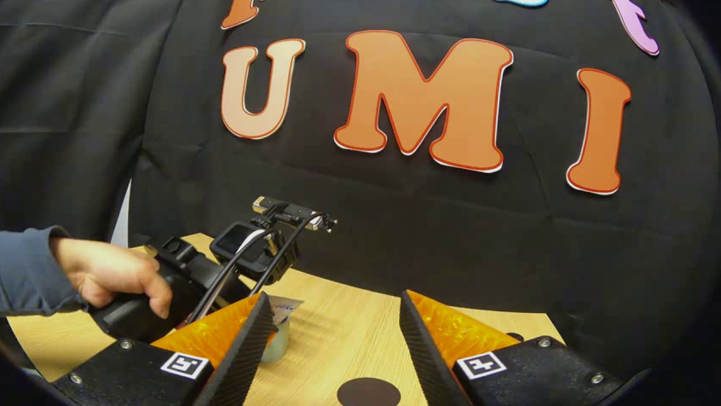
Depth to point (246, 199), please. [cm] 72.1 cm
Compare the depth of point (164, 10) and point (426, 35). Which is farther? point (164, 10)
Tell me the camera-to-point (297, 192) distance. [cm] 65.8 cm
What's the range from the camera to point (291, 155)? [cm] 63.7 cm
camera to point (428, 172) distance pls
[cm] 54.1 cm
